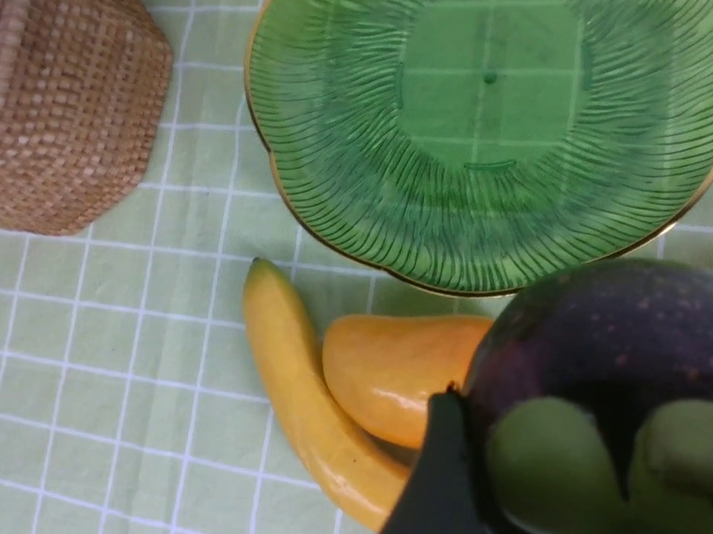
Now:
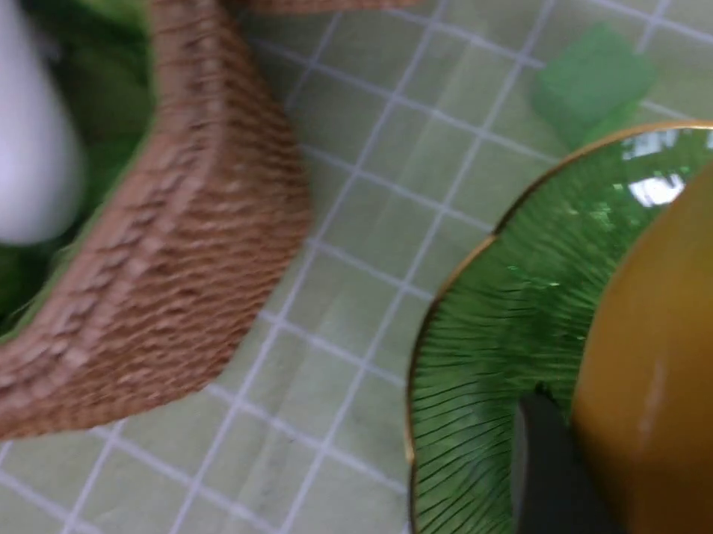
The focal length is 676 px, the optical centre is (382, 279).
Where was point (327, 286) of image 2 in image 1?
[203, 83]
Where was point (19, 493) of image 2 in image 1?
[35, 298]
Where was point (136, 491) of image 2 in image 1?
[113, 270]
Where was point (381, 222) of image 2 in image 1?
[228, 25]
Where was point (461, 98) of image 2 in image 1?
out of view
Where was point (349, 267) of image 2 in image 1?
[214, 64]
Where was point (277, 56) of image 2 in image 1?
out of view
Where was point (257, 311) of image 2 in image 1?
[157, 116]
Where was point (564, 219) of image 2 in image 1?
out of view
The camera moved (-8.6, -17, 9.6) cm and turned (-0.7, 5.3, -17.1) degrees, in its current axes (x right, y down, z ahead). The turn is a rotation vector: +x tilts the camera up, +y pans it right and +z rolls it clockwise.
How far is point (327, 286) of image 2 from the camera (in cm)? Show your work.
In image 1: (203, 83)
Lens distortion: small
Corrected for the turn = (203, 83) rotated by (0.7, -5.3, 17.1) degrees = (204, 14)
Shift in y = 14 - 286 = -272 px
Pixels from centre = 14 - 279 = -265 px
Depth = (focal length * move down - pixels from centre * move ahead) / shift = (676 * (-17) - (-265) * 9.6) / (-272) = (-11492 - (-2544)) / (-272) = -8948 / (-272) = 32.9 cm
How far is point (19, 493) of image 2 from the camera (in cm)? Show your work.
In image 1: (35, 298)
Lens distortion: small
Corrected for the turn = (35, 298) rotated by (0.7, -5.3, 17.1) degrees = (-36, 173)
Shift in y = 173 - 493 = -320 px
Pixels from centre = 173 - 279 = -106 px
Depth = (focal length * move down - pixels from centre * move ahead) / shift = (676 * (-17) - (-106) * 9.6) / (-320) = (-11492 - (-1017.6)) / (-320) = -10474.4 / (-320) = 32.7 cm
